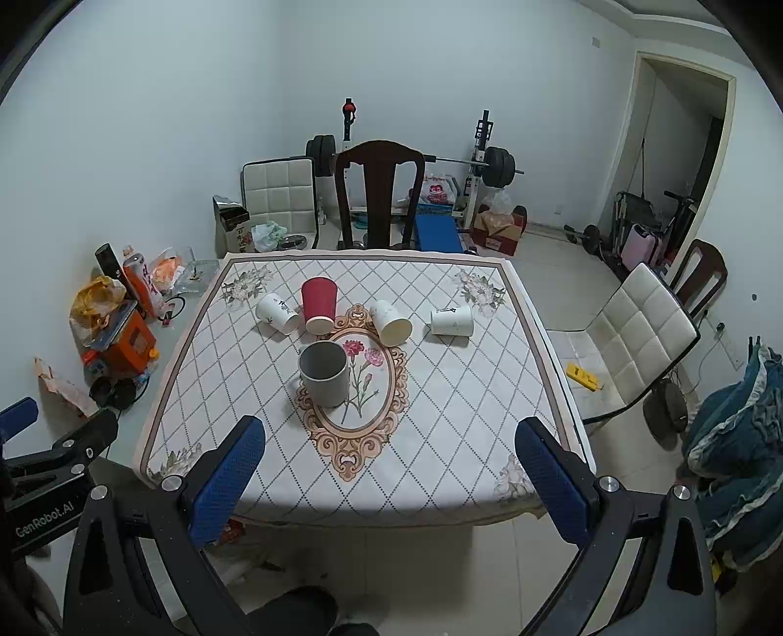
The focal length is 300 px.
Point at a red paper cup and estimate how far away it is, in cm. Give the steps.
Location: (319, 305)
Edges: (302, 306), (336, 306)
Size in pixels = 336 - 302 = 34 px
Actual size: about 7.4 cm
Depth = focal length * actual size / size in pixels = 300 * 7.4 / 34 = 65.3 cm
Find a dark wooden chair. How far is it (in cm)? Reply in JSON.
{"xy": [379, 196], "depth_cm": 133.9}
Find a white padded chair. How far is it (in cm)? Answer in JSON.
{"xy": [641, 343], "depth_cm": 81.3}
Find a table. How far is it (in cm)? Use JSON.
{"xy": [465, 406], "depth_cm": 54.9}
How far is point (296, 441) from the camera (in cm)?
48.6
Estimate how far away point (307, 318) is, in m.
0.620
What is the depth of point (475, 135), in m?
1.861
